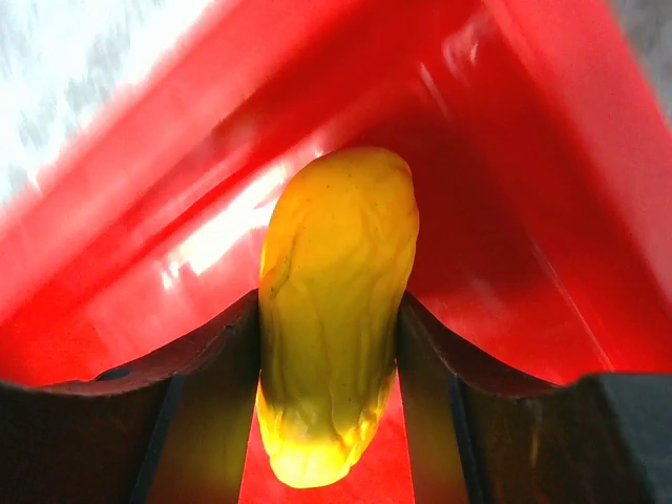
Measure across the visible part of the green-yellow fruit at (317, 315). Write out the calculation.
Actual size ≈ 4.0 cm
Edges: (261, 307), (394, 326)
Size in the image = √((394 - 261)² + (326 - 307)²) = 134 px
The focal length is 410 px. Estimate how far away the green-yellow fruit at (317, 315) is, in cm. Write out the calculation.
Depth = focal length · actual size / size in the image = 410 · 4.0 / 134 = 12.2 cm
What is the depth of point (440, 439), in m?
0.074
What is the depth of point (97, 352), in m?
0.190
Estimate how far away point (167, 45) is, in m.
0.142
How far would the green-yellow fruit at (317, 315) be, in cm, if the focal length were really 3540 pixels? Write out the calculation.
Depth = focal length · actual size / size in the image = 3540 · 4.0 / 134 = 105.7 cm
